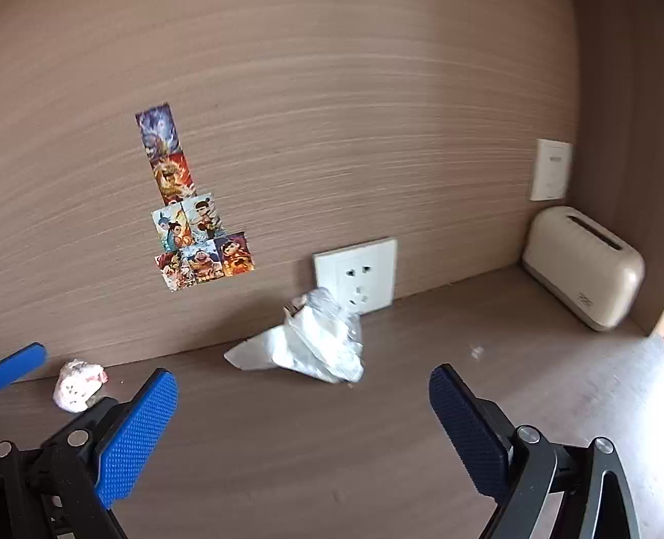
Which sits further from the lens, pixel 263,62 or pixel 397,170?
Pixel 397,170, by depth.
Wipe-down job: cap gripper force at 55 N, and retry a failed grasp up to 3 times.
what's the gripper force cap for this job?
55 N
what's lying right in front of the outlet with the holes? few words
A crumpled silvery-white wrapper
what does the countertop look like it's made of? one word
Wood
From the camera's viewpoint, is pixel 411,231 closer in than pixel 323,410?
No.
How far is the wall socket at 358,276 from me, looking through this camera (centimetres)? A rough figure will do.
Roughly 31 centimeters from the viewpoint.
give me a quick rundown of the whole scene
A brown wood-look counter meets a matching back panel with colorful cartoon stickers and two white wall plates. A cream toaster-like appliance sits in the right corner, with a crumpled silvery wrapper near the middle and a small white and pink item at the left. Black gripper fingers with blue pads show at the bottom of the frame.
